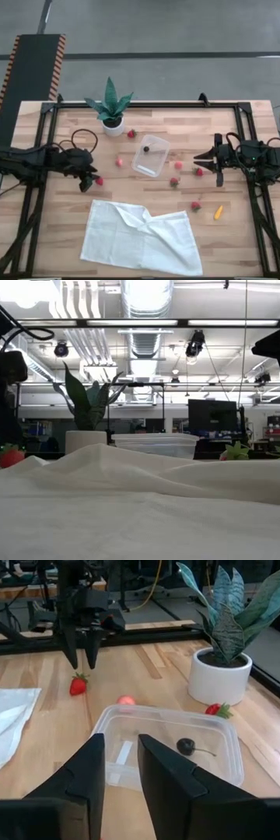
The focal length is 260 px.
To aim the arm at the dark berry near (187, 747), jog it 10.3 cm to the right and 12.3 cm down.
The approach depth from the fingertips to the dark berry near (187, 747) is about 20.6 cm.
